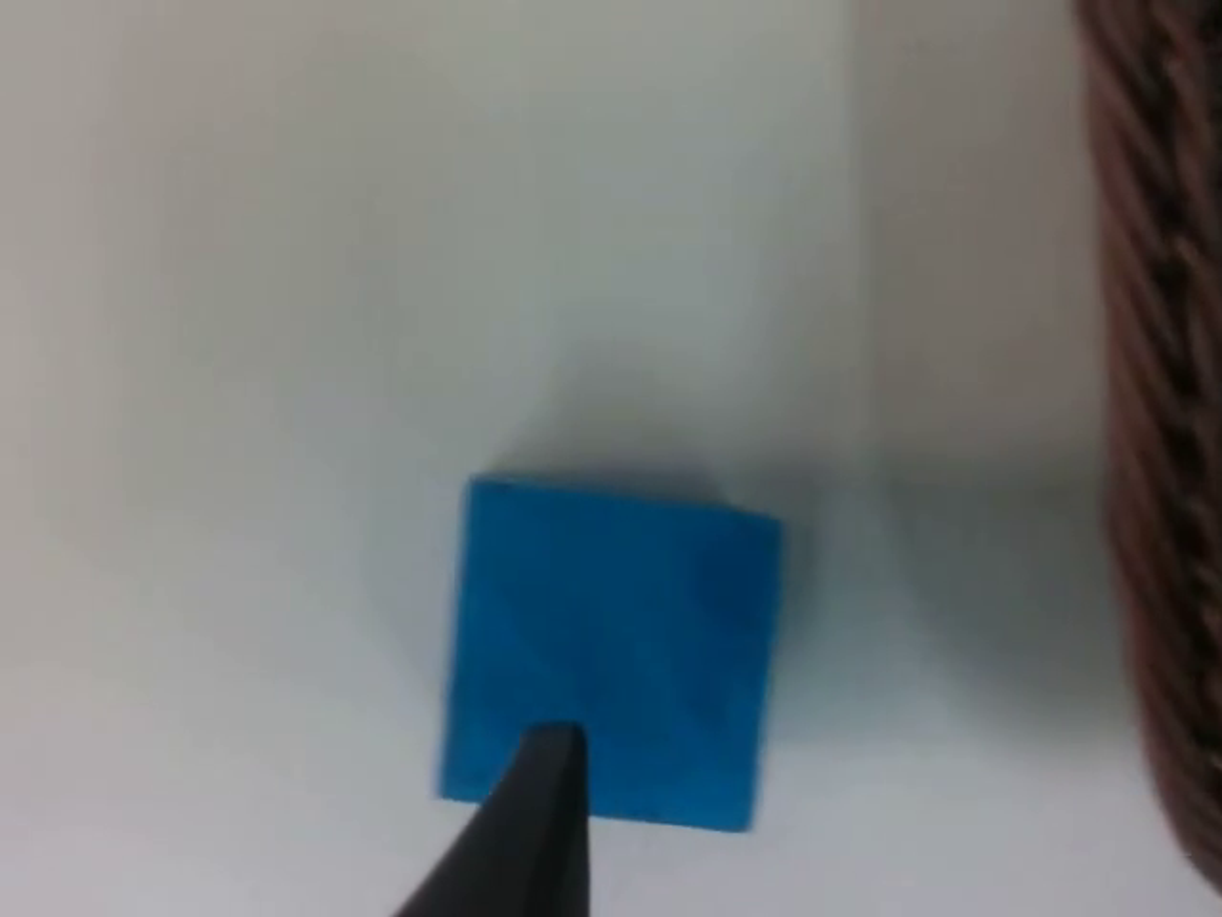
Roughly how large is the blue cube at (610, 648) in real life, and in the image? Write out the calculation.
Real size ≈ 4.9 cm
Edges: (592, 812), (629, 494)
Size in the image = √((629 - 592)² + (812 - 494)²) = 320 px
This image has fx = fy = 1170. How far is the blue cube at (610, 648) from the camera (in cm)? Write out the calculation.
Depth = focal length × real size / size in the image = 1170 × 4.9 / 320 = 17.9 cm
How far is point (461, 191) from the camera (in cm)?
22.5
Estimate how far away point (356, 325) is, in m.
0.224
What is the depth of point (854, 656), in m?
0.231
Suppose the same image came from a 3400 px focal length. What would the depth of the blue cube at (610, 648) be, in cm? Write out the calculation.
Depth = focal length × real size / size in the image = 3400 × 4.9 / 320 = 52.1 cm
